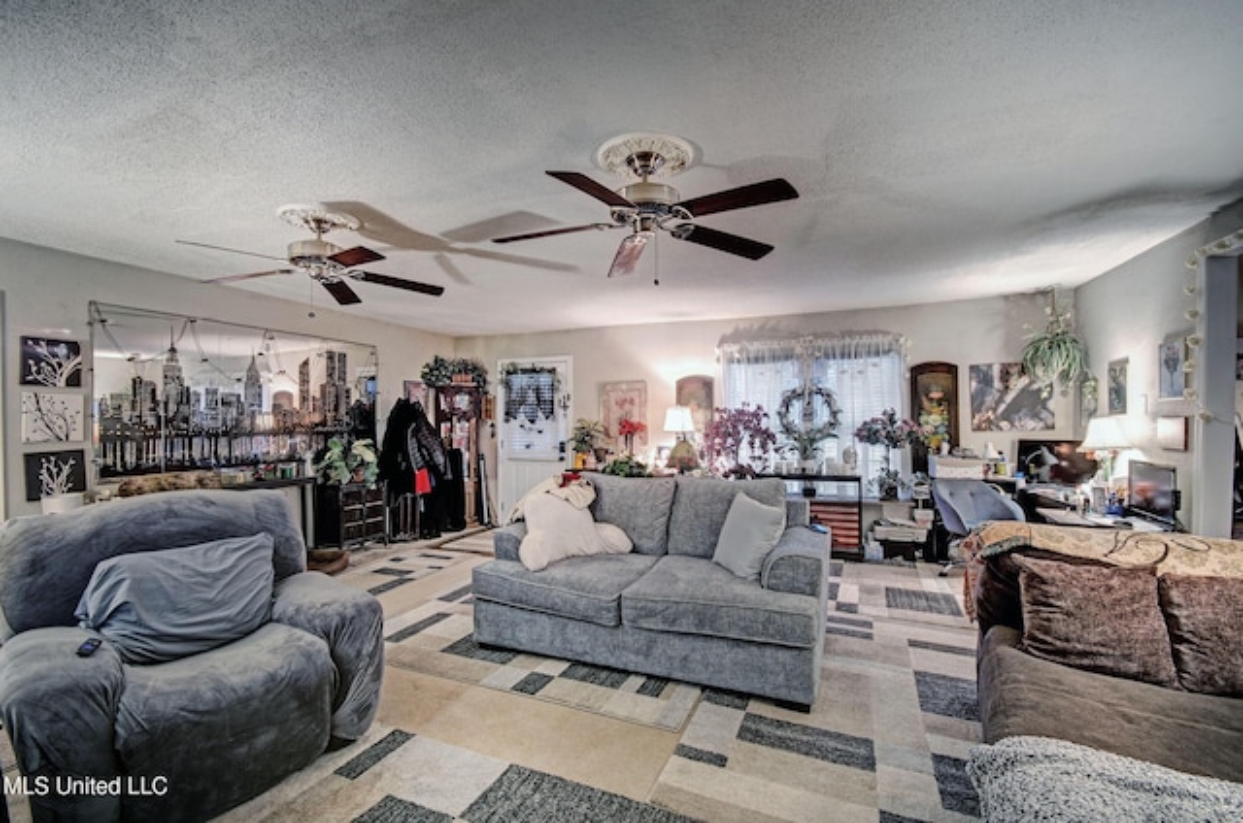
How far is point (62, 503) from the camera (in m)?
3.15
